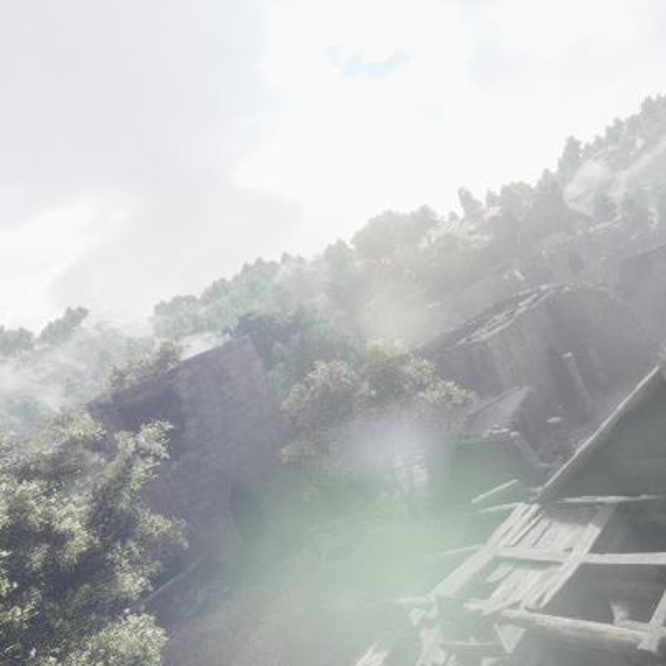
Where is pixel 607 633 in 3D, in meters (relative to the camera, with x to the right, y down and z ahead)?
(4.45, 4.91, 7.73)

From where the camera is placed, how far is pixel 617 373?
3397 cm

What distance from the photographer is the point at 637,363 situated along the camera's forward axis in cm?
3283

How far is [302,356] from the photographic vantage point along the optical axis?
133 feet

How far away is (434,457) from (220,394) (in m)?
10.2

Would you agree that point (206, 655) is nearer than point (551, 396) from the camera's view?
Yes

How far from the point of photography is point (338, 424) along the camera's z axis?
2012cm

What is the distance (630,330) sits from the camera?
107 feet

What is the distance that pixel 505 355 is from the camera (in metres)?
30.4

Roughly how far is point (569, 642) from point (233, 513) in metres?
23.6

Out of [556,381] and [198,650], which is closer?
[198,650]

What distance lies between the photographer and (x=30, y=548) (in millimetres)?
11432

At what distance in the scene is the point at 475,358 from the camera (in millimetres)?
29551

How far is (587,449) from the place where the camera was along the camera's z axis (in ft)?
38.8

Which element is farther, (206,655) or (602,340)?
(602,340)

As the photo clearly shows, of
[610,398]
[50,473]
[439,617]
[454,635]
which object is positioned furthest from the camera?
[610,398]

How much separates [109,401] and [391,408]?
1404cm

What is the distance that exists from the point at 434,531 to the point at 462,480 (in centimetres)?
242

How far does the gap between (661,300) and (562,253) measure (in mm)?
29181

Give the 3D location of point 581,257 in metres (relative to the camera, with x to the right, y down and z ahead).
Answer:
(32.50, -9.62, 66.47)

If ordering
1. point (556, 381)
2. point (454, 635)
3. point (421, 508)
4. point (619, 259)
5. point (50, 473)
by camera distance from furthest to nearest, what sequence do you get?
point (619, 259) → point (556, 381) → point (421, 508) → point (50, 473) → point (454, 635)

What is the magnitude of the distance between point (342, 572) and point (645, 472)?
11.1 m

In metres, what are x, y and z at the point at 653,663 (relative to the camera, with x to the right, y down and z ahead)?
(4.83, 5.00, 7.05)
